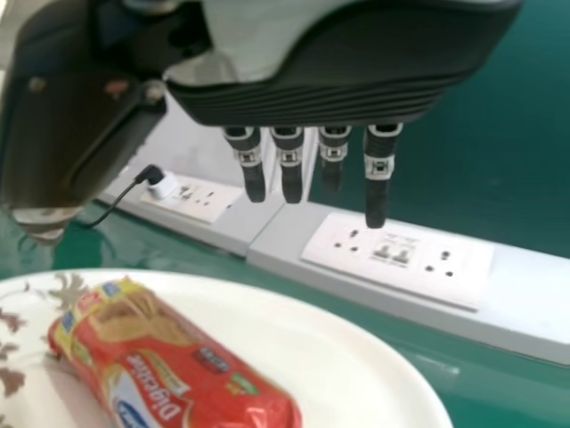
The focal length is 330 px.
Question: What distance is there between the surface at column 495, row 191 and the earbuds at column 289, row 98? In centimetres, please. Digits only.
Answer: Can't see any earbuds.

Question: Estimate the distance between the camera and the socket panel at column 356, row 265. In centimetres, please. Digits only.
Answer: 38.3

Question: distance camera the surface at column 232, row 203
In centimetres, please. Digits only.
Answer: 55.4

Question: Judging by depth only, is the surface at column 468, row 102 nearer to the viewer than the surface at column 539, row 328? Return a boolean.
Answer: False

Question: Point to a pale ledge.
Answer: column 525, row 313

